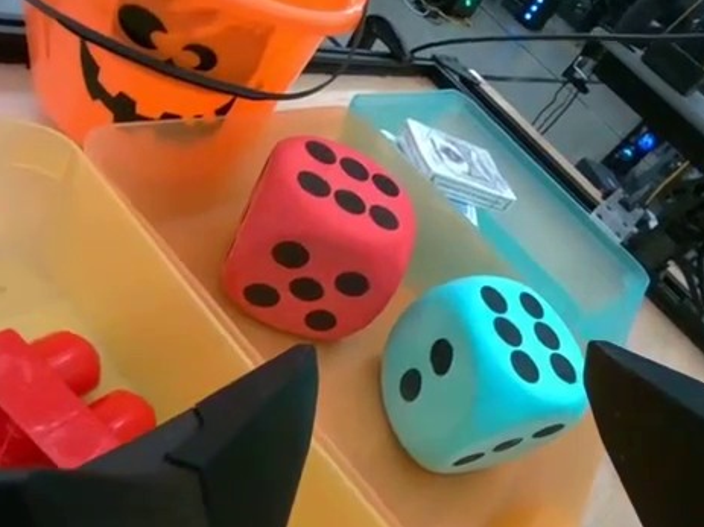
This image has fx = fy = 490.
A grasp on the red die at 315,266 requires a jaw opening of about three inches.
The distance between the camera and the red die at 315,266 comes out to nine inches.
